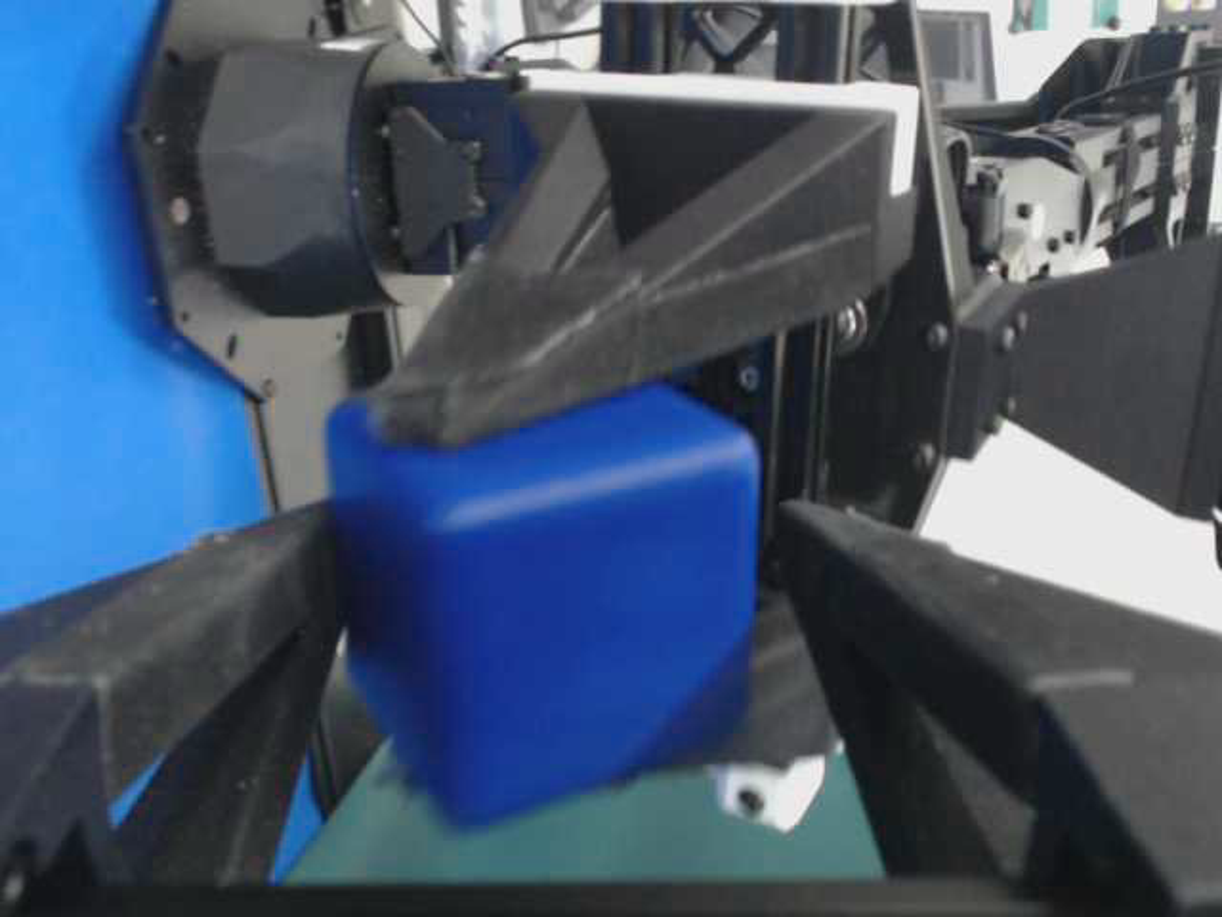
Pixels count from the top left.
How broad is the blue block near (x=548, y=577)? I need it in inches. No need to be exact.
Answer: 2 inches
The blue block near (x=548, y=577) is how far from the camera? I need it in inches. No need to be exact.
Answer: 5 inches
